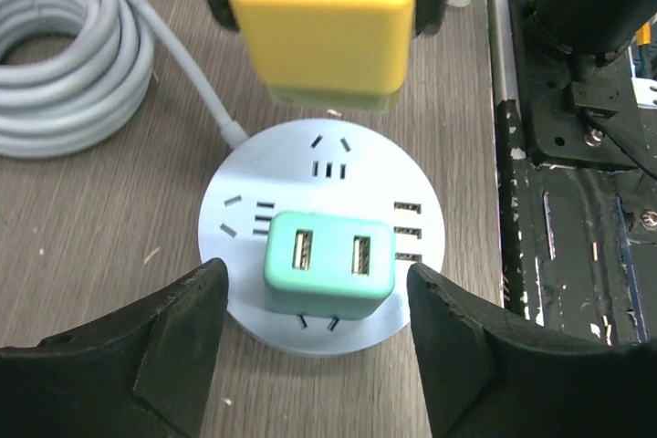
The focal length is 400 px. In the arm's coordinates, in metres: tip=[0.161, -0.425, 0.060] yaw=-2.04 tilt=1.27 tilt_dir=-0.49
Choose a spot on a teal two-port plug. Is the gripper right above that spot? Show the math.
Teal two-port plug: at (329, 260)
Where the gripper would land: (316, 268)
Gap right in the picture ≈ 0.002 m
Gap up in the picture ≈ -0.007 m, ignoring height (the point only appears above the landing spot because of the viewpoint)
Picture right, in the arm's axes = (cos(yaw), sin(yaw)) = (cos(-2.04), sin(-2.04)) = (-0.452, -0.892)
Picture up, in the arm's axes = (-sin(yaw), cos(yaw)) = (0.892, -0.452)
Move = gap right × picture right + gap up × picture up = 0.002 × (-0.452, -0.892) + (-0.007) × (0.892, -0.452) = (-0.007, 0.001) m
Goal = tip + move = (0.161, -0.425) + (-0.007, 0.001) = (0.154, -0.424) m
Length of the move = √((-0.007)² + 0.001²) = 0.007 m
Lined up (within 0.02 m)? 0.007 < 0.02, so yes
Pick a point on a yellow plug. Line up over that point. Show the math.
Yellow plug: at (327, 46)
Where the gripper would land: (316, 268)
Gap right in the picture ≈ -0.003 m
Gap up in the picture ≈ 0.030 m
Picture right, in the arm's axes = (cos(yaw), sin(yaw)) = (cos(-2.04), sin(-2.04)) = (-0.452, -0.892)
Picture up, in the arm's axes = (-sin(yaw), cos(yaw)) = (0.892, -0.452)
Move = gap right × picture right + gap up × picture up = -0.003 × (-0.452, -0.892) + 0.030 × (0.892, -0.452) = (0.028, -0.011) m
Goal = tip + move = (0.161, -0.425) + (0.028, -0.011) = (0.189, -0.436) m
Length of the move = √(0.028² + (-0.011)²) = 0.030 m
Lined up before moving (within 0.02 m)? 0.030 ≥ 0.02, so no
